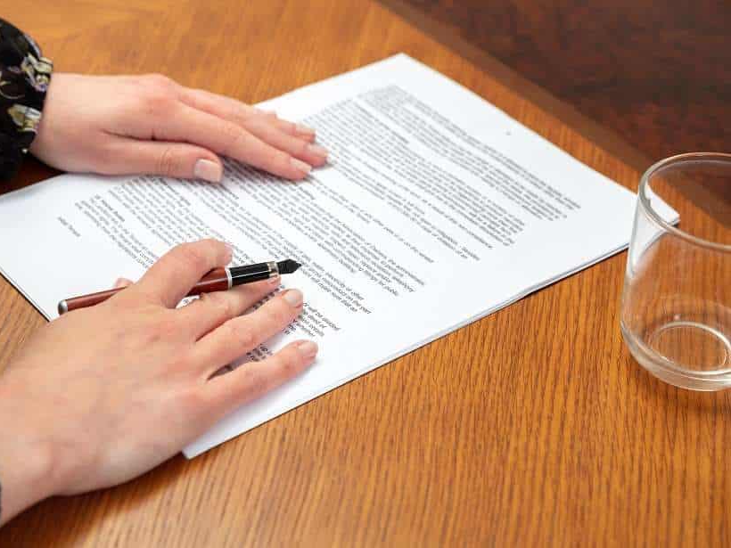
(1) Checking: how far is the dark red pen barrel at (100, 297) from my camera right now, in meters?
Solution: 0.593
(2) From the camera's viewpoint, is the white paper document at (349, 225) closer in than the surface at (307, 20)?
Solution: yes
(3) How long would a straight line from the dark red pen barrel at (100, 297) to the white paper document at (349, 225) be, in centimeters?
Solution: 13.8
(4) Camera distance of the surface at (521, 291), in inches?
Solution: 24.8
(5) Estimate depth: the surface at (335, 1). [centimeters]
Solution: 84.3
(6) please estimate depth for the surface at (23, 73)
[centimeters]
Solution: 68.9
